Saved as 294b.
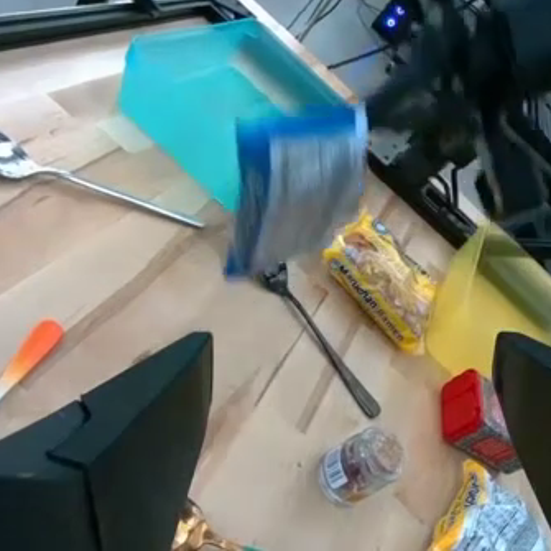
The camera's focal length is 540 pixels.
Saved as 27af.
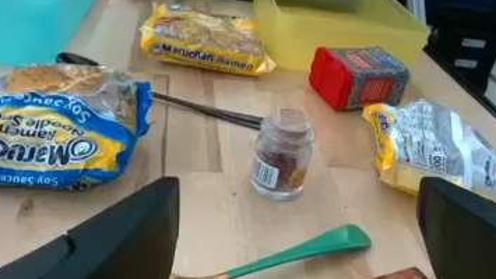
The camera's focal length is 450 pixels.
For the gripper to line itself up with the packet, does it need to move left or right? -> left
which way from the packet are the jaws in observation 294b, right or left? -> left
